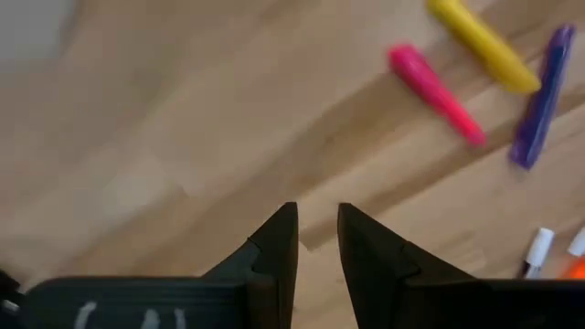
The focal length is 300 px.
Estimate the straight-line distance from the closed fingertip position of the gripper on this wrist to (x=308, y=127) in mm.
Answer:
100

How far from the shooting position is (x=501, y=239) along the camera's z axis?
0.227m

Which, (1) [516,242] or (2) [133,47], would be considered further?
(1) [516,242]

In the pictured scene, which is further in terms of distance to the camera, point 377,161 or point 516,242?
point 516,242

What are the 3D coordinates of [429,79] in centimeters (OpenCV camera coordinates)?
(8.2, -5.3, 17.8)

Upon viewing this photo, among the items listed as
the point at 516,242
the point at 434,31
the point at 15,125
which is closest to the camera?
the point at 434,31

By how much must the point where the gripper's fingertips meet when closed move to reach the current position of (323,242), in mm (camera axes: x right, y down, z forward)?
(12, 40, 121)

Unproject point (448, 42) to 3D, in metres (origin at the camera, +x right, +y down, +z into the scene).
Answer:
(0.094, -0.076, 0.179)

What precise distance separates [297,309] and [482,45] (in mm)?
238

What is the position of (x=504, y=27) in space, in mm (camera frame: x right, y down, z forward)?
(126, -84, 175)

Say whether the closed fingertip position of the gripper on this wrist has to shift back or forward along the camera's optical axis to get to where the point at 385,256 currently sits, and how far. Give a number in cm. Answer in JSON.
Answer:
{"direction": "back", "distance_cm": 4.3}

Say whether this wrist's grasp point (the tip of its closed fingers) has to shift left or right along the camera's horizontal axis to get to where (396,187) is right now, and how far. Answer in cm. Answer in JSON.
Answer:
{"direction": "right", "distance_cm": 6.3}

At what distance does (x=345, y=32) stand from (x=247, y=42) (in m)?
0.060

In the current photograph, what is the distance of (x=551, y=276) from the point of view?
0.238 metres

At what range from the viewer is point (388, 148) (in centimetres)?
20.3

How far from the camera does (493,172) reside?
208mm

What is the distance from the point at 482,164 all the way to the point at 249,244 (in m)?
0.197

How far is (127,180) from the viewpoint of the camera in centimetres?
21.5

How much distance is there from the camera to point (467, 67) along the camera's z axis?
18.4 centimetres

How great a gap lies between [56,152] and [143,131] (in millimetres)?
68

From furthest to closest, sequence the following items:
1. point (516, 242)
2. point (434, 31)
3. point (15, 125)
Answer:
point (516, 242) → point (15, 125) → point (434, 31)

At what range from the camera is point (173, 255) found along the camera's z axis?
23.8 cm

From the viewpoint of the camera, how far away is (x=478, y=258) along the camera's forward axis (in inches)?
9.19

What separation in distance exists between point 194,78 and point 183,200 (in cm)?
9.0

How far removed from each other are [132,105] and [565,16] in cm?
27.2

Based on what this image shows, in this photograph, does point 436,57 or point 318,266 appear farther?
point 318,266

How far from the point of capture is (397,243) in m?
0.074
